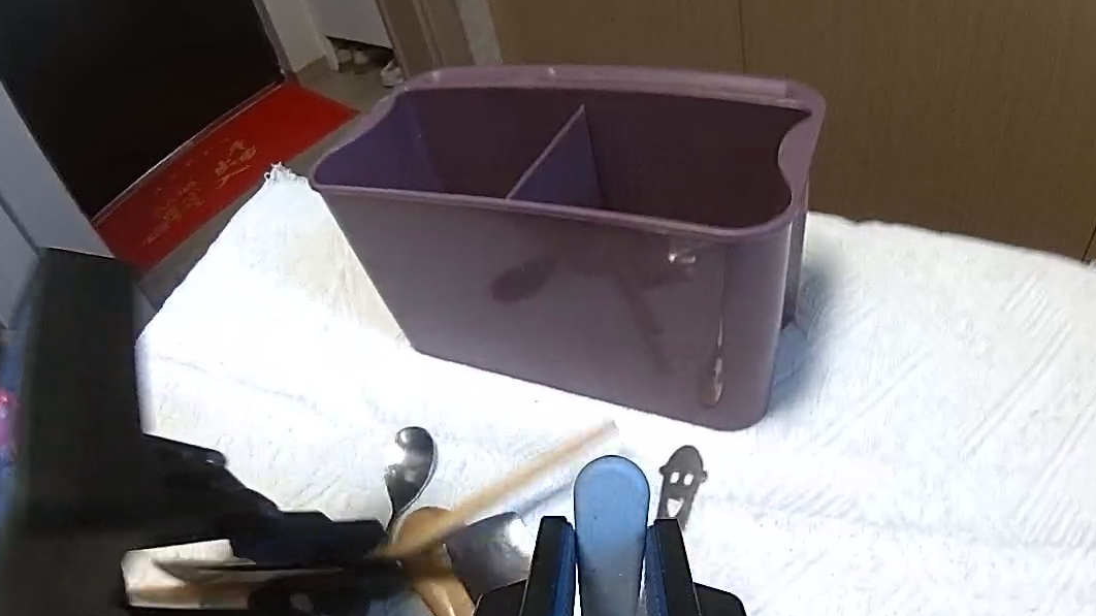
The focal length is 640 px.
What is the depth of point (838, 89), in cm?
62.9
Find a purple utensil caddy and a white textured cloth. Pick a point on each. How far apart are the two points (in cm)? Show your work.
Purple utensil caddy: at (582, 229), depth ≈ 19.0 cm
White textured cloth: at (938, 505), depth ≈ 21.7 cm
Gap in the image plane ≈ 16.5 cm
Depth gap = 21.7 − 19.0 = 2.7 cm
Total distance = √(gap in the image plane² + depth gap²) = √(16.5² + 2.7²) = 16.7 cm
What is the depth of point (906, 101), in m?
0.575
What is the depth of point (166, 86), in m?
1.708
